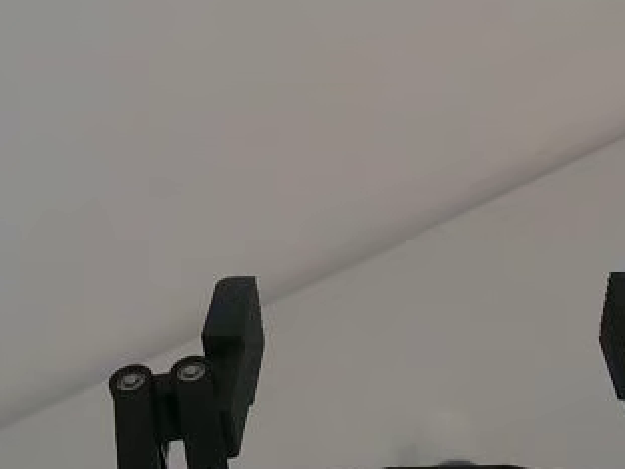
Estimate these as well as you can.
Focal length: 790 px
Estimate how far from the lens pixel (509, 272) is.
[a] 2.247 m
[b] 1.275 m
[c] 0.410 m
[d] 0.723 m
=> [c]
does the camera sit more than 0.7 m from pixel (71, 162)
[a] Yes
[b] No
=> [b]
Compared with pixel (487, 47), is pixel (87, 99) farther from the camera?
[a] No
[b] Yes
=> [a]
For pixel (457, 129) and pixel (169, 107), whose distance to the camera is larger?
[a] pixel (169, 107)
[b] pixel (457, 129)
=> [b]
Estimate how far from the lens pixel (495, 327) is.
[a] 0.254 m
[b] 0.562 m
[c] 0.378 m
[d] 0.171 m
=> [c]
